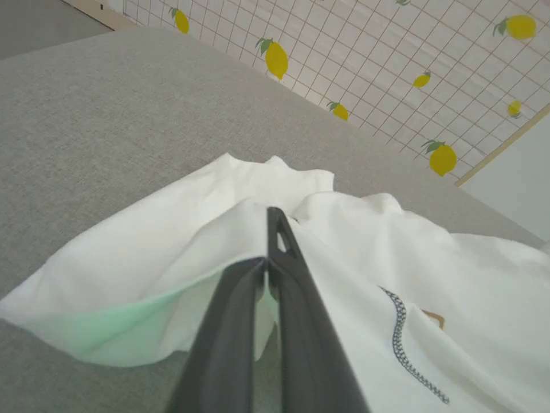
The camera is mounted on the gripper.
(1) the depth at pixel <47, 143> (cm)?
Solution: 18.7
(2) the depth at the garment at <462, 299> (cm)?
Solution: 23.7
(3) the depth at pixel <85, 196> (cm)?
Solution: 17.4
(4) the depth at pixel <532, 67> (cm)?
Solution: 67.5
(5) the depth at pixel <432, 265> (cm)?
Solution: 24.4
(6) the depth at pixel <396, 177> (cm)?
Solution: 34.6
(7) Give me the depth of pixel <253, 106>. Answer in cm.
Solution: 32.2
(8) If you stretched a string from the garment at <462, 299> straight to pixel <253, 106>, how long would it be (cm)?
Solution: 27.2
